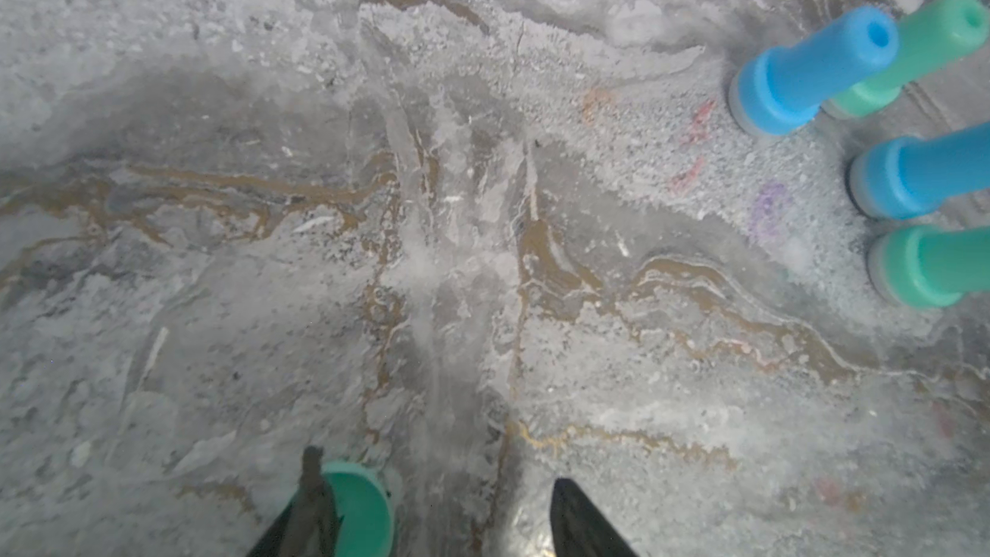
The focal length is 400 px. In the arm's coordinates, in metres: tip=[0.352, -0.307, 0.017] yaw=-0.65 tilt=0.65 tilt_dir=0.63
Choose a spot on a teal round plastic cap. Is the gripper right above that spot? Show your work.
Teal round plastic cap: at (362, 528)
Spot straight below the gripper: (438, 493)
Gap right in the picture ≈ -0.019 m
Gap up in the picture ≈ -0.003 m
Picture right, in the arm's axes = (cos(yaw), sin(yaw)) = (cos(-0.65), sin(-0.65)) = (0.796, -0.605)
Picture up, in the arm's axes = (-sin(yaw), cos(yaw)) = (0.605, 0.796)
Move = gap right × picture right + gap up × picture up = -0.019 × (0.796, -0.605) + (-0.003) × (0.605, 0.796) = (-0.017, 0.009) m
Goal = tip + move = (0.352, -0.307) + (-0.017, 0.009) = (0.335, -0.298) m
Distance to move = √((-0.017)² + 0.009²) = 0.019 m
Lined up (within 0.02 m)? 0.019 < 0.02, so yes
